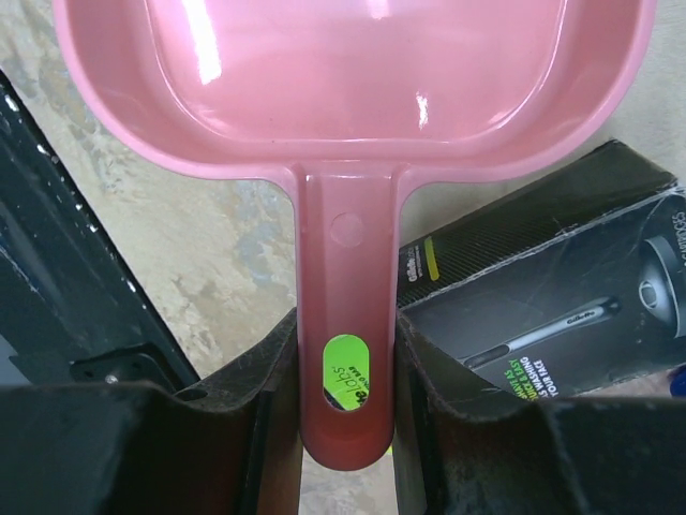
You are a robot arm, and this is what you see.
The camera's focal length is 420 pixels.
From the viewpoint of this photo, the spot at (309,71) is 12.3cm away.
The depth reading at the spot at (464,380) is 8.0cm.
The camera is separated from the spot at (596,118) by 9.6cm.
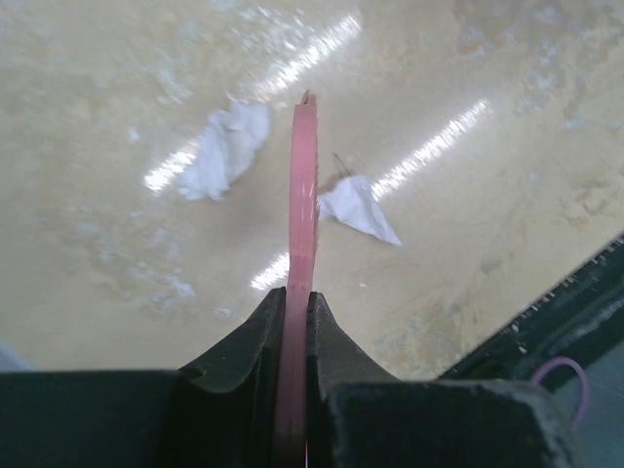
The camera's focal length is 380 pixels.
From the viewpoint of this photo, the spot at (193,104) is 31.6cm away.
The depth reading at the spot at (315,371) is 7.6cm.
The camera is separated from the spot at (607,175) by 38.9cm.
